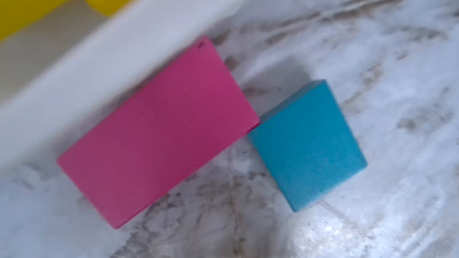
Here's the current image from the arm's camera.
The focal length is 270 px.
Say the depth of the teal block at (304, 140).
0.085 metres
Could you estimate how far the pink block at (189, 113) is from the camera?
0.082 metres
